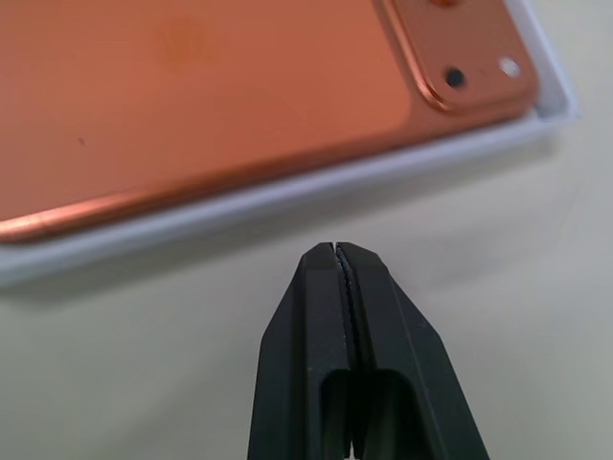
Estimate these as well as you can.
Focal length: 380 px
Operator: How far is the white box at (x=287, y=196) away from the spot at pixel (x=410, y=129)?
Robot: 45 mm
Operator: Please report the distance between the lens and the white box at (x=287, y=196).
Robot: 115 mm
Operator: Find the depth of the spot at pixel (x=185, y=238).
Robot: 112 mm
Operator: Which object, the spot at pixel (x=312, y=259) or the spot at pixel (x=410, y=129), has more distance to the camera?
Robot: The spot at pixel (x=410, y=129)
